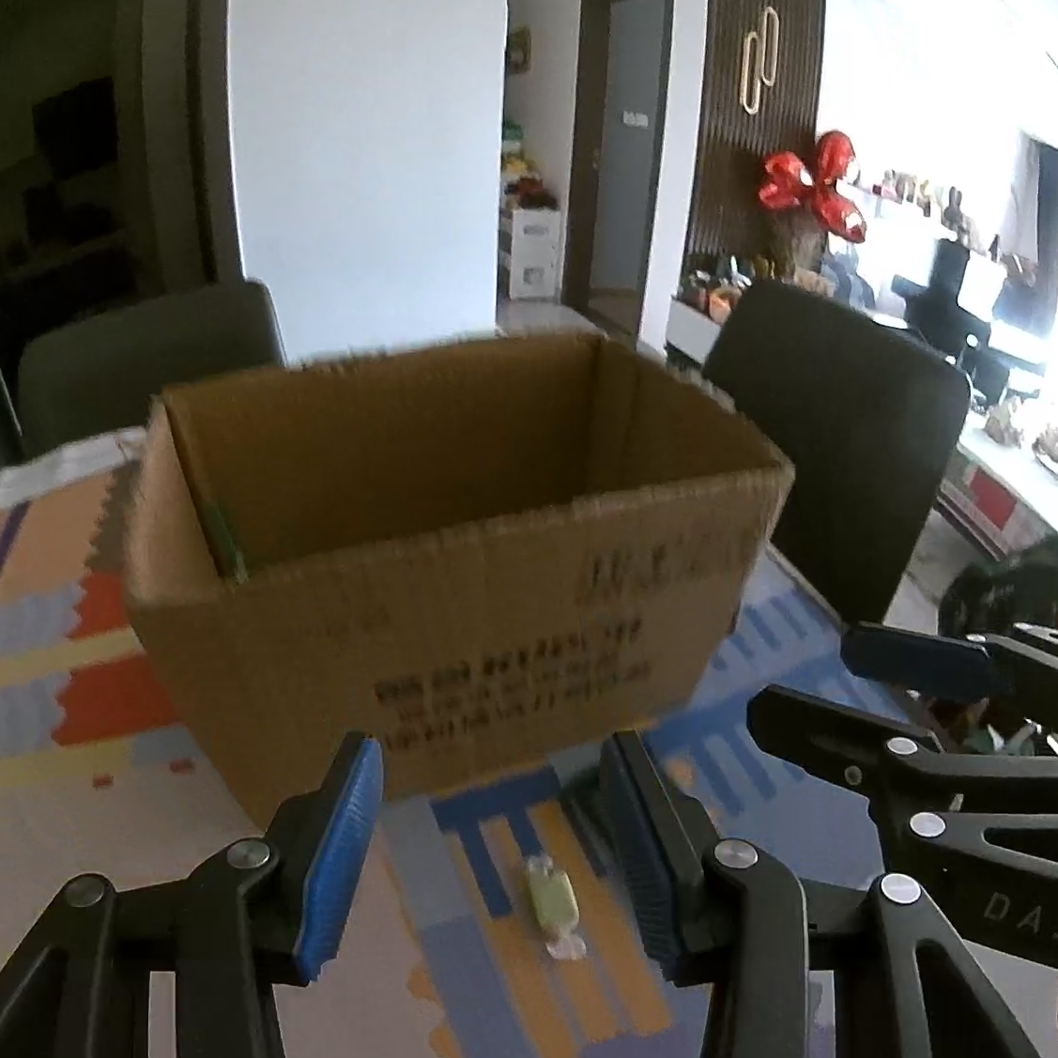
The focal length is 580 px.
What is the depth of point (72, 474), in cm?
45.9
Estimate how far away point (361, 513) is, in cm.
30.4
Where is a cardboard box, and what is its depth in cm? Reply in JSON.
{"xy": [499, 547], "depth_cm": 16.0}
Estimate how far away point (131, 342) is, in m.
0.56
